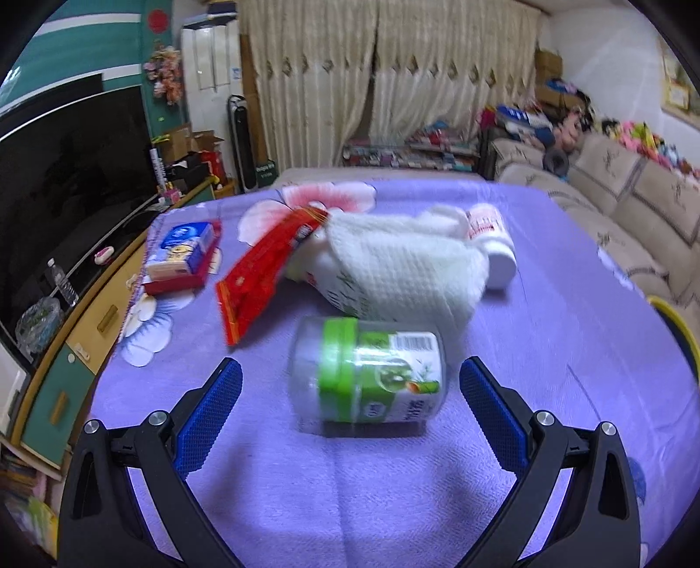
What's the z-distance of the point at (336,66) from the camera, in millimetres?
Estimated at 1855 millimetres.
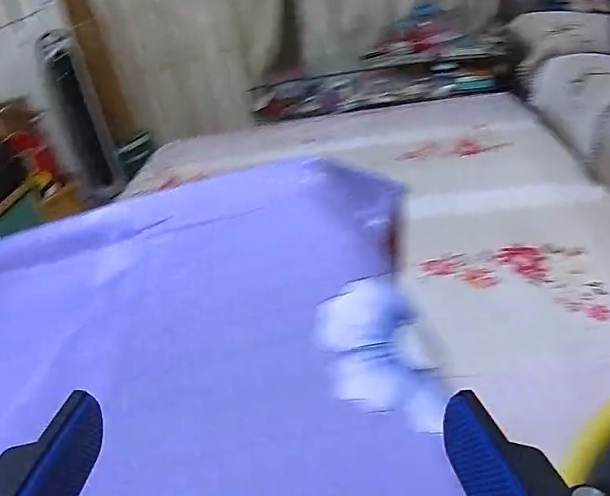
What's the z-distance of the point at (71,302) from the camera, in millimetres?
Estimated at 319 millimetres.
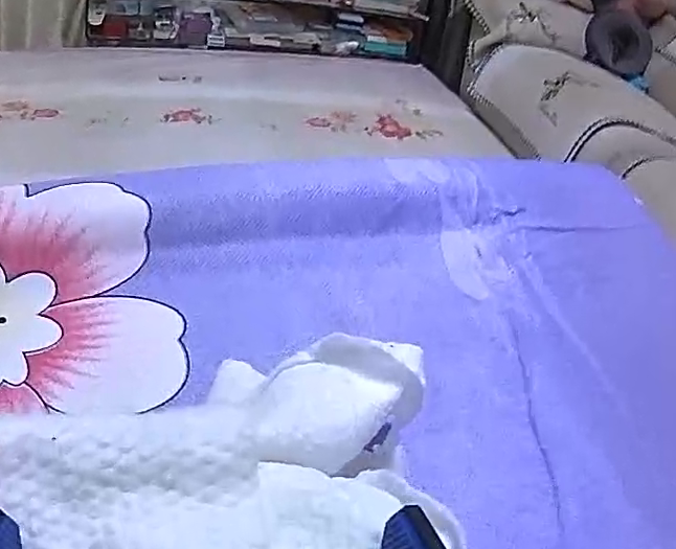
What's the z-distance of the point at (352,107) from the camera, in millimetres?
Estimated at 1882 millimetres.
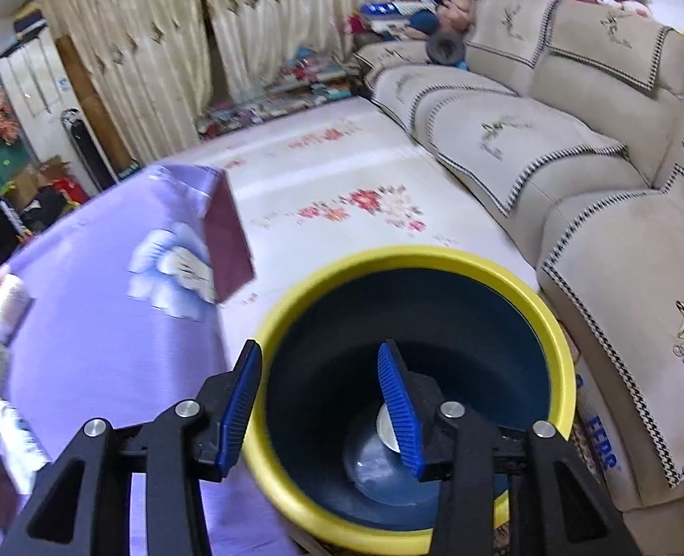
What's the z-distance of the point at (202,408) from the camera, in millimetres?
Estimated at 73 millimetres.
